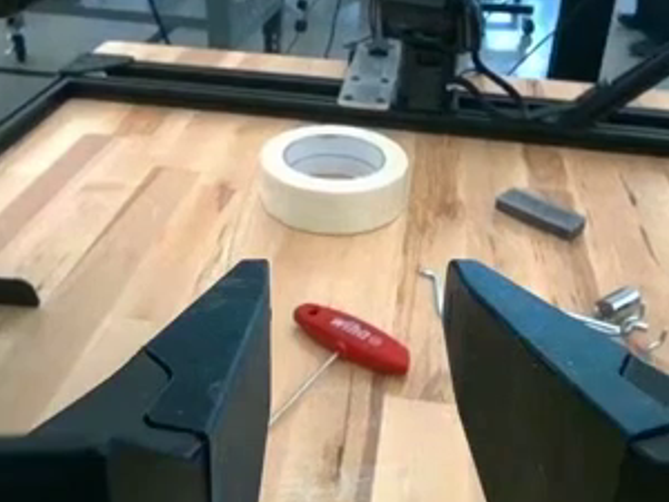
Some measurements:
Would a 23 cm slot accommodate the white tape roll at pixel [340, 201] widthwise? Yes.
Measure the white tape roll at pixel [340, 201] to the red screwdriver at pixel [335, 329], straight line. distance from the white tape roll at pixel [340, 201] to the red screwdriver at pixel [335, 329] is roughly 12.7 cm
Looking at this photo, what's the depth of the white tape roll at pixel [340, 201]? The white tape roll at pixel [340, 201] is at a depth of 53.2 cm.
